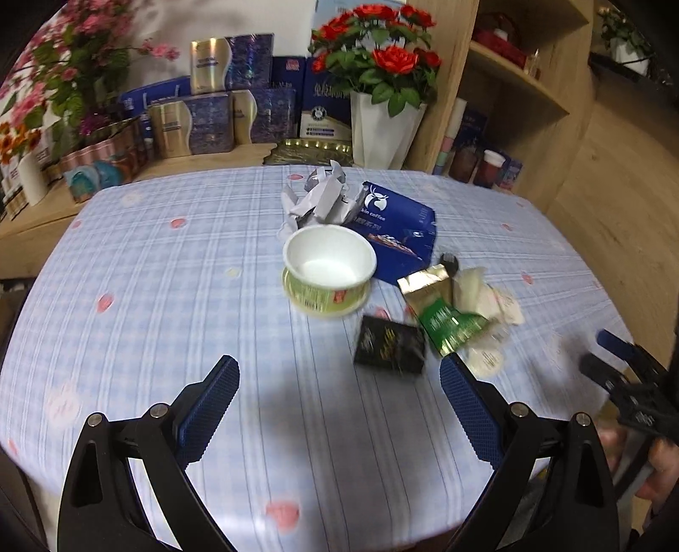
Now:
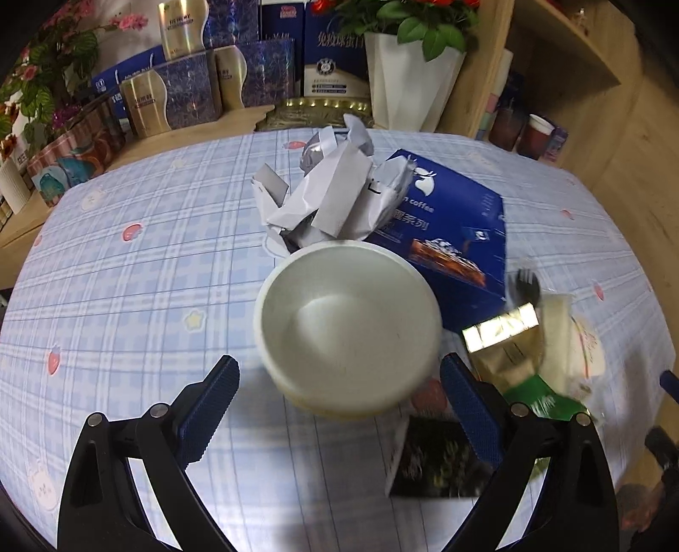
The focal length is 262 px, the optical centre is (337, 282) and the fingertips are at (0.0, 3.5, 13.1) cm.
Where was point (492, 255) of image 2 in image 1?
[424, 245]
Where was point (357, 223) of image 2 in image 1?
[334, 217]
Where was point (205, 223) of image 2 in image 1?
[236, 221]
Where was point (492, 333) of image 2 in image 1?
[416, 281]
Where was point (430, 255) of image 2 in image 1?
[378, 241]
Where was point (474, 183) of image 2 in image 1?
[416, 202]
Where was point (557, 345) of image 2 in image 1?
[468, 293]
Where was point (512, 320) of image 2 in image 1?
[430, 274]
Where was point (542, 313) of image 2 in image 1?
[458, 277]
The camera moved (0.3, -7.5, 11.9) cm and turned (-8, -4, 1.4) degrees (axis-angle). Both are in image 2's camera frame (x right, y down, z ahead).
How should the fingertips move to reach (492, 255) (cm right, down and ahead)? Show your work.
In image 1: (424, 245)
Lens distortion: significant, but it mostly cancels in the depth
Without the rotation = (424, 245) rotated by (8, 4, -1.4) degrees = (447, 203)
Parallax in y = 203 - 255 = -52 px
Pixels from centre = 203 - 282 = -79 px
Depth = (focal length * move down - pixels from centre * move ahead) / parallax = (262 * (-7.5) - (-79) * 11.9) / (-52) = (-1965 - (-940.1)) / (-52) = -1024.9 / (-52) = 19.7 cm
Right of the camera ~ 13.5 cm
Down from the camera ~ -2.3 cm
From the fingertips = (right, down, depth) - fingertips = (13.5, -2.3, 19.7) - (0.0, 3.5, 13.1) = (13.5, -5.8, 6.6) cm
Would closing now pinch that exact spot? no
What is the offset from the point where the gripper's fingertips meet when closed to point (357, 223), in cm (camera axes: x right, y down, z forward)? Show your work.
In image 1: (334, 217)
Lens distortion: small
Without the rotation = (334, 217) rotated by (8, 4, -1.4) degrees = (350, 176)
Parallax in y = 176 - 223 = -47 px
Pixels from centre = 176 - 282 = -106 px
Depth = (focal length * move down - pixels from centre * move ahead) / parallax = (262 * (-7.5) - (-106) * 11.9) / (-47) = (-1965 - (-1261.4)) / (-47) = -703.6 / (-47) = 15.0 cm
Right of the camera = (x - centre x) * depth / focal length = (357 - 337) * 15.0 / 262 = 1.1 cm
Down from the camera = (y - centre y) * depth / focal length = (223 - 282) * 15.0 / 262 = -3.4 cm
From the fingertips = (right, down, depth) - fingertips = (1.1, -3.4, 15.0) - (0.0, 3.5, 13.1) = (1.1, -6.9, 1.9) cm
Would closing now pinch that exact spot? no
